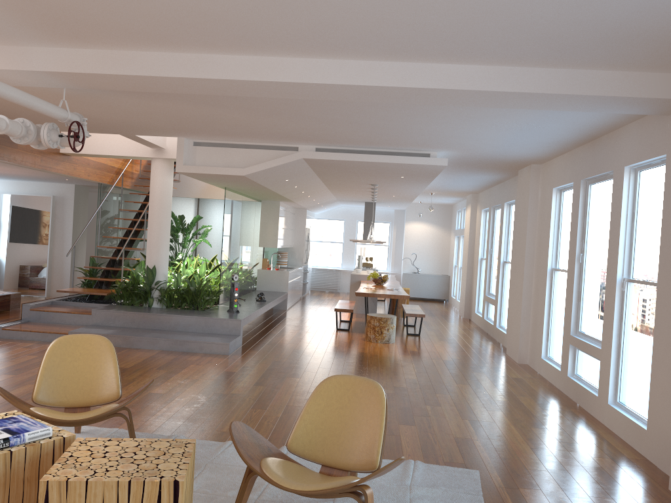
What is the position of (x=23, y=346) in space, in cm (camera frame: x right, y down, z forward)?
(-379, 116, 706)

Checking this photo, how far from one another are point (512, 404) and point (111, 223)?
26.1ft

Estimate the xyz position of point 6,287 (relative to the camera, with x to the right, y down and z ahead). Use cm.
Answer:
(-677, 75, 1195)

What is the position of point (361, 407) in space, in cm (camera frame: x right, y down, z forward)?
(15, 88, 327)

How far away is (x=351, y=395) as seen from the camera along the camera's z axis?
3337 mm

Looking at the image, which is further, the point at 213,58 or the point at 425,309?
the point at 425,309

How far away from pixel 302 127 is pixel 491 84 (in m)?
2.61

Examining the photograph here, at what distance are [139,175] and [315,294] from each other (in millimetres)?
6193

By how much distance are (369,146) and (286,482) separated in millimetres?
5083

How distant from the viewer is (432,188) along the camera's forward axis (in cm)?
1203

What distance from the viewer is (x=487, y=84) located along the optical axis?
405cm

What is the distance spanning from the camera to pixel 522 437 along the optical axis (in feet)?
15.6

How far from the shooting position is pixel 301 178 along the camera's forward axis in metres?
9.02

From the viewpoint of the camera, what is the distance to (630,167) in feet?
16.9

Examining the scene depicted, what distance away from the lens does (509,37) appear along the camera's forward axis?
3.47 m

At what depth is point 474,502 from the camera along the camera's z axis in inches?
137

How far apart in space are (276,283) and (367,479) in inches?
381

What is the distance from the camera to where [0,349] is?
6.84m

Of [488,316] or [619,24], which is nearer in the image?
[619,24]

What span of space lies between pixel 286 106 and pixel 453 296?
11.2 m

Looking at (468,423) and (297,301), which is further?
(297,301)

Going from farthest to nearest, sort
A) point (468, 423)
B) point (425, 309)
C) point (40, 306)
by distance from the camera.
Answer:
1. point (425, 309)
2. point (40, 306)
3. point (468, 423)

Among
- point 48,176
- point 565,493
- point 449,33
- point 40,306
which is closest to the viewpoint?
point 449,33
